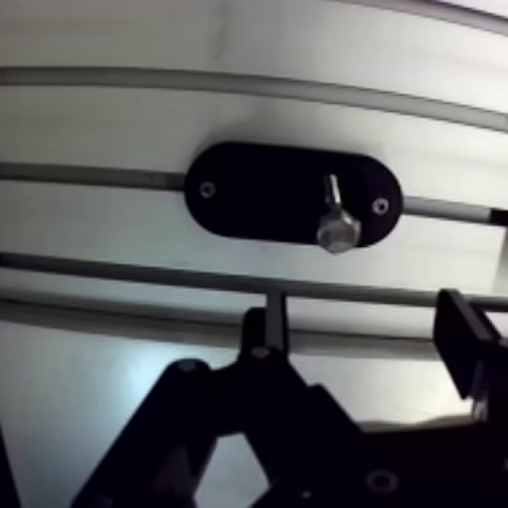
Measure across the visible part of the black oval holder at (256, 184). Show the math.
Physical size ~ 10.4 cm
Edges: (184, 185), (402, 205)
Size in the image = sqrt((402 - 184)**2 + (205 - 185)**2) = 219 px
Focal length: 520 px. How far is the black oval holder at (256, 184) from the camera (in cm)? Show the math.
Depth = focal length * physical size / size in the image = 520 * 10.4 / 219 = 24.7 cm
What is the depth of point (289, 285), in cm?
27.2
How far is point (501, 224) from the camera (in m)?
0.26
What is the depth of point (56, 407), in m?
0.28
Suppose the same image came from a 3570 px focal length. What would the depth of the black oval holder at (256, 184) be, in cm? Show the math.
Depth = focal length * physical size / size in the image = 3570 * 10.4 / 219 = 169.5 cm
